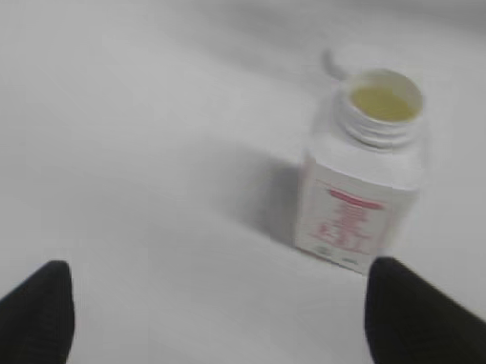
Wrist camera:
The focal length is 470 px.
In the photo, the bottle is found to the right of the gripper.
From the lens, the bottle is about 224 millimetres away.
